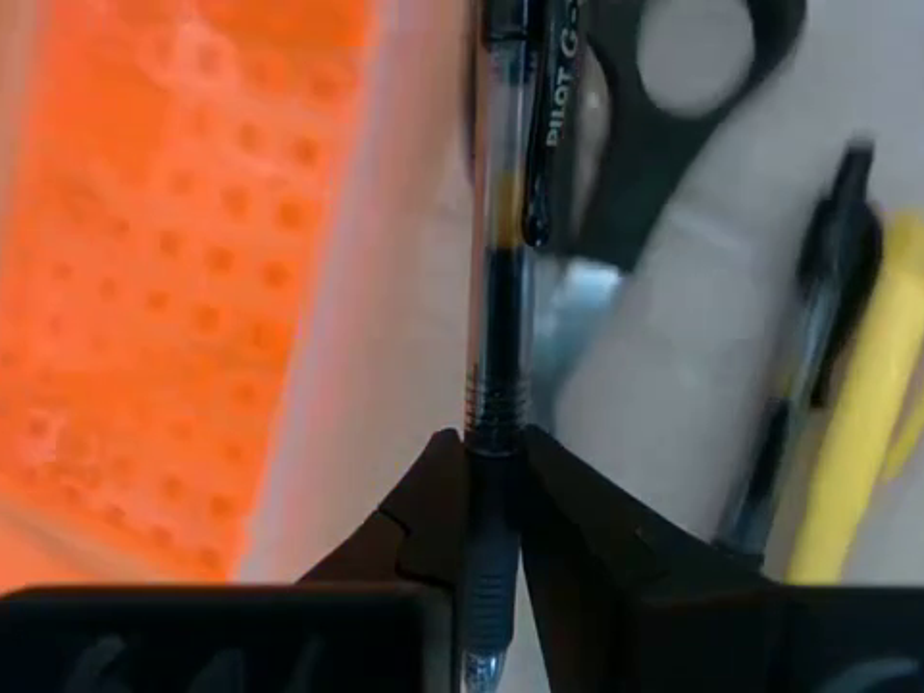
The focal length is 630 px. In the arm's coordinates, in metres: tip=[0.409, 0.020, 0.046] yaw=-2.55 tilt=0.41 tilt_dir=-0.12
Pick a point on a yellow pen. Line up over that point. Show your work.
Yellow pen: pixel (923, 272)
Where the gripper would land: (525, 414)
Offset right in the image ~ 0.077 m
Offset up in the image ~ 0.032 m
Image right, in the arm's axes = (cos(yaw), sin(yaw)) = (cos(-2.55), sin(-2.55)) = (-0.830, -0.558)
Image up, in the arm's axes = (-sin(yaw), cos(yaw)) = (0.558, -0.830)
Move = offset right * image right + offset up * image up = 0.077 * (-0.830, -0.558) + 0.032 * (0.558, -0.830) = (-0.046, -0.070) m
Goal = tip + move = (0.409, 0.020) + (-0.046, -0.070) = (0.363, -0.050) m
Length of the move = sqrt((-0.046)**2 + (-0.070)**2) = 0.084 m
Already lined up (within 0.02 m)? 0.084 >= 0.02, so no
